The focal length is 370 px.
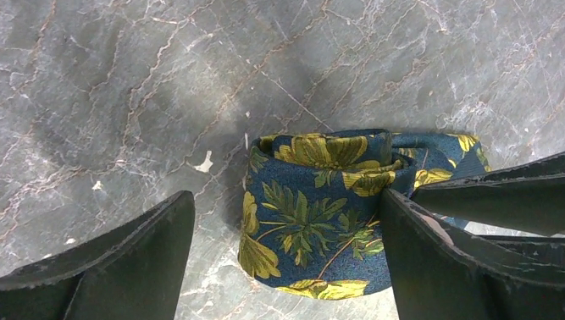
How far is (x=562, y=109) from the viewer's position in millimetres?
288

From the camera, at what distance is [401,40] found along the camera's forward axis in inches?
8.02

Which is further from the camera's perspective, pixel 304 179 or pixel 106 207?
pixel 106 207

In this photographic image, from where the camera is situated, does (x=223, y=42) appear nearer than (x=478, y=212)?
No

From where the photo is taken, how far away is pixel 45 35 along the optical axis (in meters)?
0.135

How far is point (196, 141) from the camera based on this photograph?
0.169m

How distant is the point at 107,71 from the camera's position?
0.146 metres

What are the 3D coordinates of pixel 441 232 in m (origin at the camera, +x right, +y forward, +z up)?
(0.042, 0.095, -0.019)

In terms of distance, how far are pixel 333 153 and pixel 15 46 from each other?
0.405 ft

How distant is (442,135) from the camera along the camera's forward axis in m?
0.231

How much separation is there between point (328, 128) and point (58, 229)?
134mm

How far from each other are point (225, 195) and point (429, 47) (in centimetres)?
14.6

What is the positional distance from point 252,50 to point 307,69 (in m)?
0.031

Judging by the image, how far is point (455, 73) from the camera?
0.227 metres

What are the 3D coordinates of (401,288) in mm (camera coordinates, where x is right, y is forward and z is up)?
(38, 117, -41)

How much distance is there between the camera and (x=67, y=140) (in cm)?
14.7

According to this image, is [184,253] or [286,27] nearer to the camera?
[184,253]

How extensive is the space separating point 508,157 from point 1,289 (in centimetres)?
30.6

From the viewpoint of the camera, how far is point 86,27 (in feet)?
0.458

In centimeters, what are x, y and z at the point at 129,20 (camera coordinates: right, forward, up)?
(-6.1, 14.5, 5.6)

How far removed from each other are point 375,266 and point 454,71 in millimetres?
143

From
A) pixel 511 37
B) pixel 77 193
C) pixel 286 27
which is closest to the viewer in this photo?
pixel 77 193

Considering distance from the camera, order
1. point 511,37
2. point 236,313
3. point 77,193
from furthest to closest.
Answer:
point 511,37 → point 236,313 → point 77,193
